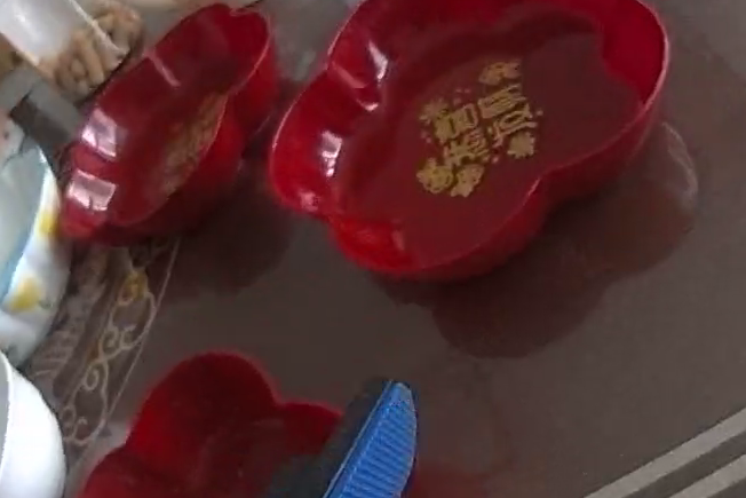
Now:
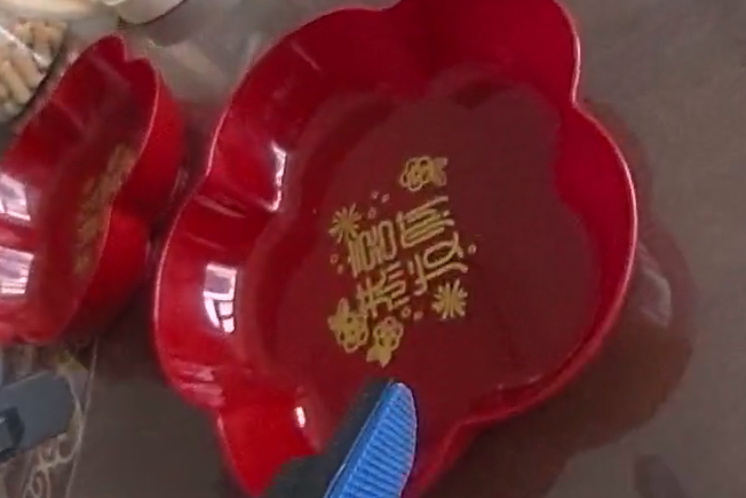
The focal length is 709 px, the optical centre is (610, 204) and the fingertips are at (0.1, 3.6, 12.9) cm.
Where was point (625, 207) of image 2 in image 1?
[659, 59]
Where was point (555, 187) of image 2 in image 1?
[604, 63]
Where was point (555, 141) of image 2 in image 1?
[602, 39]
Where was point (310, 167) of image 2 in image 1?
[402, 79]
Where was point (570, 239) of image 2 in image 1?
[617, 89]
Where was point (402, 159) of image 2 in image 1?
[481, 66]
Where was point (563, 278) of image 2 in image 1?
[613, 113]
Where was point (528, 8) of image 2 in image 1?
out of view
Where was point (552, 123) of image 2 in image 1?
[600, 30]
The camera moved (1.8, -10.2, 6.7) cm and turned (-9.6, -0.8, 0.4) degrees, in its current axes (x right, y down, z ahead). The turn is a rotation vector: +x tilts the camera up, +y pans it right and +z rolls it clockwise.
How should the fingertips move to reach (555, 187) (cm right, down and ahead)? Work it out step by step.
In image 1: (604, 63)
Lens distortion: small
With the camera's turn undone = (604, 63) rotated by (9.6, 0.8, -0.4) degrees = (612, -66)
Shift in y = -66 - 187 = -253 px
Pixels from centre = -66 - 204 = -270 px
Depth = (focal length · move down - pixels from centre · move ahead) / shift = (709 · (-10.2) - (-270) · 6.7) / (-253) = (-7231.8 - (-1809)) / (-253) = -5422.8 / (-253) = 21.4 cm
Right of the camera = (x - centre x) · depth / focal length = (555 - 610) · 21.4 / 709 = -1.7 cm
Down from the camera = (y - centre y) · depth / focal length = (187 - 204) · 21.4 / 709 = -0.5 cm
From the fingertips = (right, down, depth) - fingertips = (-1.7, -0.5, 21.4) - (0.1, 3.6, 12.9) = (-1.8, -4.1, 8.5) cm
Would closing now pinch that exact spot? no
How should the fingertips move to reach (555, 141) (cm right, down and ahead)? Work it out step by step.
In image 1: (602, 39)
Lens distortion: small
With the camera's turn undone = (602, 39) rotated by (9.6, 0.8, -0.4) degrees = (610, -93)
Shift in y = -93 - 141 = -234 px
Pixels from centre = -93 - 204 = -297 px
Depth = (focal length · move down - pixels from centre · move ahead) / shift = (709 · (-10.2) - (-297) · 6.7) / (-234) = (-7231.8 - (-1989.9)) / (-234) = -5241.9 / (-234) = 22.4 cm
Right of the camera = (x - centre x) · depth / focal length = (555 - 610) · 22.4 / 709 = -1.7 cm
Down from the camera = (y - centre y) · depth / focal length = (141 - 204) · 22.4 / 709 = -2.0 cm
From the fingertips = (right, down, depth) - fingertips = (-1.7, -2.0, 22.4) - (0.1, 3.6, 12.9) = (-1.8, -5.6, 9.5) cm
Would closing now pinch that exact spot? no
